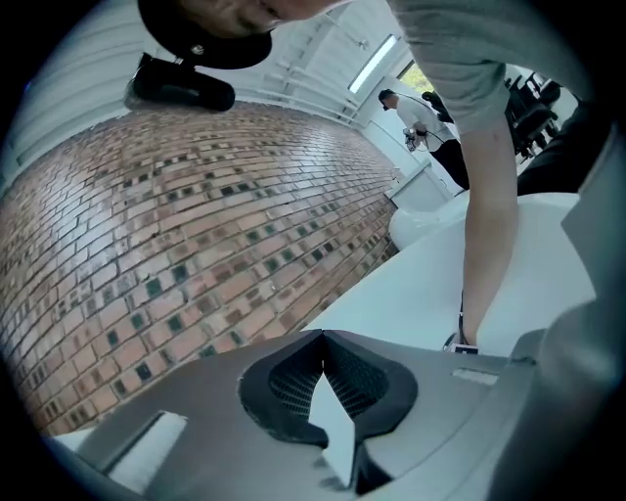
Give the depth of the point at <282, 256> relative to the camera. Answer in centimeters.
51.7 cm
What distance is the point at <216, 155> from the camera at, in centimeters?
57.1 cm
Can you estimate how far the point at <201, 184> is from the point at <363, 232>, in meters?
0.822 m
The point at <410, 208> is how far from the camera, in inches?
47.4 in
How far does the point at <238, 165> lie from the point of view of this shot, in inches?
23.8 in
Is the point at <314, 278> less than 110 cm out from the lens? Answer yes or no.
Yes
